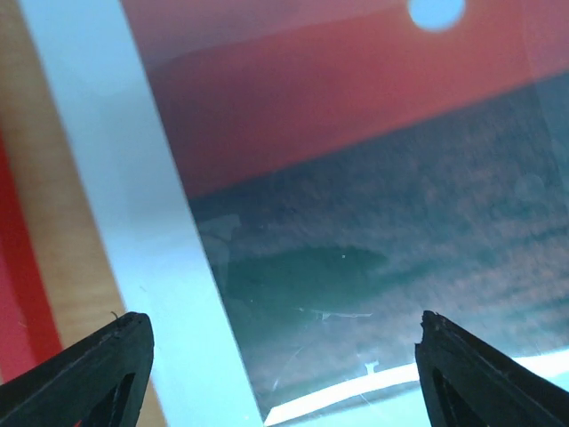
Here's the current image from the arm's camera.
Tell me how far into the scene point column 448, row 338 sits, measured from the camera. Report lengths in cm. 8.2
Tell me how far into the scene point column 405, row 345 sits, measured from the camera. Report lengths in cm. 17.9
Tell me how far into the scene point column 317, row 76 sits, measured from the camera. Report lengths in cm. 17.4
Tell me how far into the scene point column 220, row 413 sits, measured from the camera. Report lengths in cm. 19.0
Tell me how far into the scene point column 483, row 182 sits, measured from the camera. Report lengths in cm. 17.2
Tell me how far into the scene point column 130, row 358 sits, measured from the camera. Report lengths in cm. 8.9
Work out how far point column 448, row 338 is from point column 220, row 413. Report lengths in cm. 15.3
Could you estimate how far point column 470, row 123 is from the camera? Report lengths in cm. 17.1
